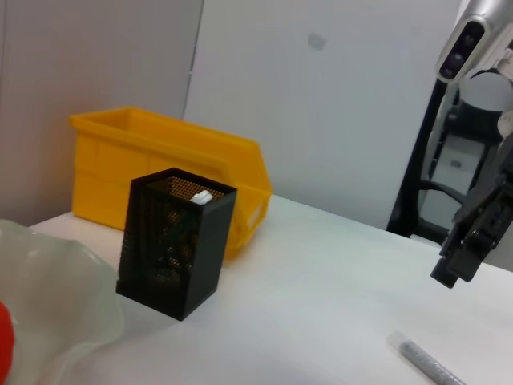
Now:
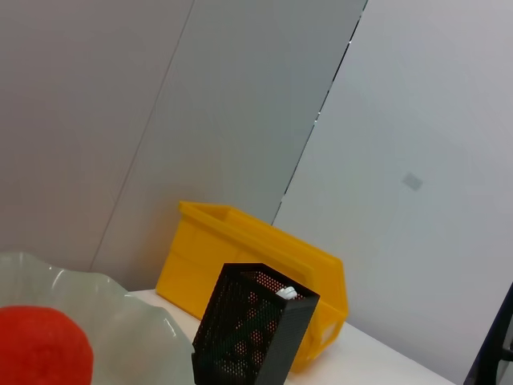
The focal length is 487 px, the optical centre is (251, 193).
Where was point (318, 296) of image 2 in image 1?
[235, 190]
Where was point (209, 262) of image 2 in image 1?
[120, 175]
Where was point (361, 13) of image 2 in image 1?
out of view
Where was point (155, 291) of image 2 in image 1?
[72, 214]
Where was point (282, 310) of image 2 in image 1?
[200, 216]
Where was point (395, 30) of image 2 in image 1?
out of view
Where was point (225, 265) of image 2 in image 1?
[133, 181]
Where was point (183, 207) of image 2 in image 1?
[76, 122]
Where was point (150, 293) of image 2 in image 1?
[67, 218]
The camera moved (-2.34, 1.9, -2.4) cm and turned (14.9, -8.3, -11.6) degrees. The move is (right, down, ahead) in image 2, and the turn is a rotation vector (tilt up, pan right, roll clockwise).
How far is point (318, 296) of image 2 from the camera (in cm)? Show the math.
Same point in image 1: (235, 190)
Lens distortion: small
Corrected for the turn = (235, 190) rotated by (-14.9, 8.3, 11.6) degrees = (294, 323)
Parallax in y = 323 - 296 = 27 px
Pixels from centre = 323 - 193 = 130 px
Depth = (focal length * move down - pixels from centre * move ahead) / parallax = (487 * 1.9 - 130 * (-2.4)) / 27 = (925.3 - (-312)) / 27 = 1237.3 / 27 = 45.8 cm
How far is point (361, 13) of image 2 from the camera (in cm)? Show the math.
Same point in image 1: out of view, so can't triangulate
Depth ~ 86.7 cm
